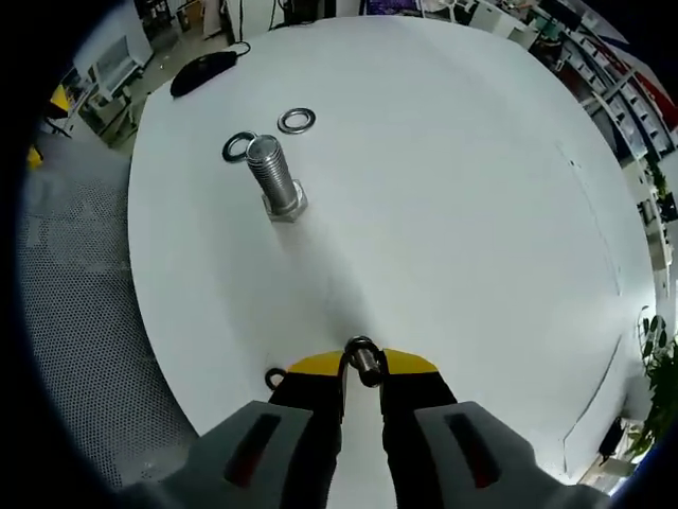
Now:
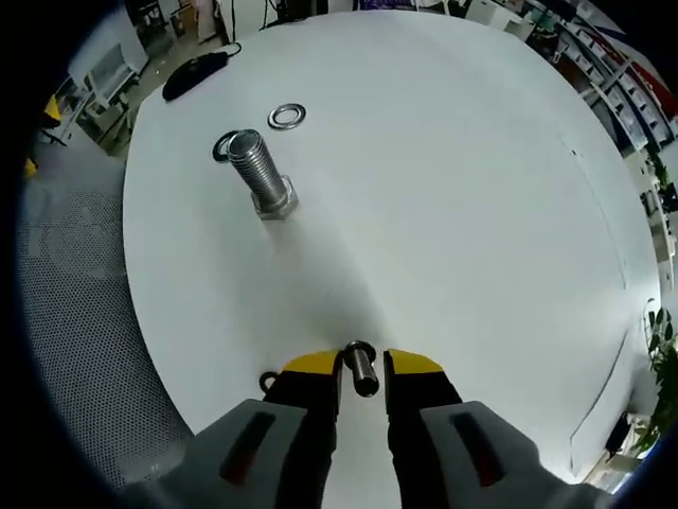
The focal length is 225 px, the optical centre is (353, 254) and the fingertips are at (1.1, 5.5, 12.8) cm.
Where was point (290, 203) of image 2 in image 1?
[300, 206]
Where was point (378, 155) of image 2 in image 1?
[384, 162]
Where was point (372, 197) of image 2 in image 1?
[377, 203]
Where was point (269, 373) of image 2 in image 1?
[276, 370]
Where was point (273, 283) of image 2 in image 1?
[281, 283]
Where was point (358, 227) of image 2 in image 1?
[363, 231]
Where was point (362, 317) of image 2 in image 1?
[365, 318]
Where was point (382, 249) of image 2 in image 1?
[385, 254]
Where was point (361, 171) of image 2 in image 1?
[367, 177]
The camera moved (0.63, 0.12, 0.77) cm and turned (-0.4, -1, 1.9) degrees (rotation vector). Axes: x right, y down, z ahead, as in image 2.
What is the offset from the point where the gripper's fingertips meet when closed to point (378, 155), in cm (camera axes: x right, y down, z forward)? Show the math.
Same point in image 1: (384, 162)
Lens distortion: small
With the camera's turn undone = (384, 162) rotated by (0.4, 1, -1.9) degrees = (385, 159)
Disparity in x = 385 − 378 = 7 px, too small to triangulate
Depth ≈ 16.3 cm
Right of the camera ≈ 2.0 cm
Down from the camera ≈ -7.7 cm
From the fingertips = (right, down, depth) − fingertips = (2.0, -7.7, 16.3) − (1.1, 5.5, 12.8) = (0.9, -13.2, 3.5) cm
Between the fingers? no
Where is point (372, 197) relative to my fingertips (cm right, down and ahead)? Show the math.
Same point in image 1: (377, 203)
Lens distortion: small
With the camera's turn undone = (377, 203) rotated by (0.4, 1, -1.9) degrees = (379, 200)
Disparity in x = 379 − 372 = 7 px, too small to triangulate
Depth ≈ 15.4 cm
Right of the camera = (x − centre x) × depth / focal length = (372 − 353) × 15.4 / 225 = 1.3 cm
Down from the camera = (y − centre y) × depth / focal length = (197 − 254) × 15.4 / 225 = -3.9 cm
From the fingertips = (right, down, depth) − fingertips = (1.3, -3.9, 15.4) − (1.1, 5.5, 12.8) = (0.2, -9.4, 2.6) cm
Between the fingers? no
